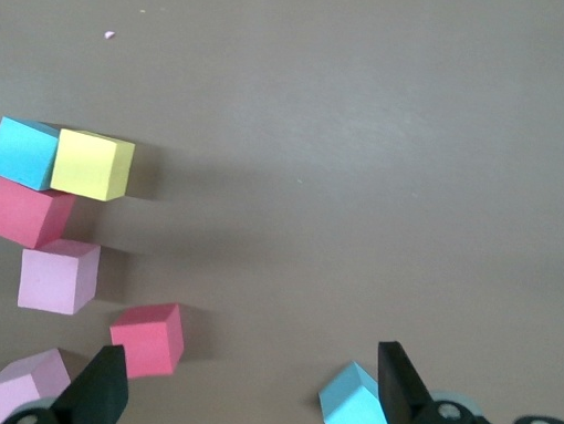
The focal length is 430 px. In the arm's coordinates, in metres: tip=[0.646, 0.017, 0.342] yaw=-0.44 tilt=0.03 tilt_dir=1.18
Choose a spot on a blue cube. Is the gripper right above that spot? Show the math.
Blue cube: pixel (21, 156)
Going straight down, the gripper lands at: (269, 217)
Gap right in the image ≈ -0.251 m
Gap up in the image ≈ 0.074 m
Image right, in the arm's axes = (cos(yaw), sin(yaw)) = (cos(-0.44), sin(-0.44)) = (0.905, -0.426)
Image up, in the arm's axes = (-sin(yaw), cos(yaw)) = (0.426, 0.905)
Move = gap right × image right + gap up × image up = -0.251 × (0.905, -0.426) + 0.074 × (0.426, 0.905) = (-0.196, 0.174) m
Goal = tip + move = (0.646, 0.017) + (-0.196, 0.174) = (0.450, 0.191) m
Distance to move = √((-0.196)² + 0.174²) = 0.262 m
Lined up (within 0.02 m)? 0.262 ≥ 0.02, so no
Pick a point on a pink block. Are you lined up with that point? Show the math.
Pink block: pixel (149, 331)
Going straight down, the gripper lands at: (269, 217)
Gap right in the image ≈ -0.128 m
Gap up in the image ≈ -0.113 m
Image right, in the arm's axes = (cos(yaw), sin(yaw)) = (cos(-0.44), sin(-0.44)) = (0.905, -0.426)
Image up, in the arm's axes = (-sin(yaw), cos(yaw)) = (0.426, 0.905)
Move = gap right × image right + gap up × image up = -0.128 × (0.905, -0.426) + (-0.113) × (0.426, 0.905) = (-0.164, -0.048) m
Goal = tip + move = (0.646, 0.017) + (-0.164, -0.048) = (0.482, -0.031) m
Distance to move = √((-0.164)² + (-0.048)²) = 0.171 m
Lined up (within 0.02 m)? 0.171 ≥ 0.02, so no
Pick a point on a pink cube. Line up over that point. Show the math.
Pink cube: pixel (59, 272)
Going straight down, the gripper lands at: (269, 217)
Gap right in the image ≈ -0.221 m
Gap up in the image ≈ -0.049 m
Image right, in the arm's axes = (cos(yaw), sin(yaw)) = (cos(-0.44), sin(-0.44)) = (0.905, -0.426)
Image up, in the arm's axes = (-sin(yaw), cos(yaw)) = (0.426, 0.905)
Move = gap right × image right + gap up × image up = -0.221 × (0.905, -0.426) + (-0.049) × (0.426, 0.905) = (-0.221, 0.050) m
Goal = tip + move = (0.646, 0.017) + (-0.221, 0.050) = (0.425, 0.067) m
Distance to move = √((-0.221)² + 0.050²) = 0.227 m
Lined up before moving (within 0.02 m)? 0.227 ≥ 0.02, so no
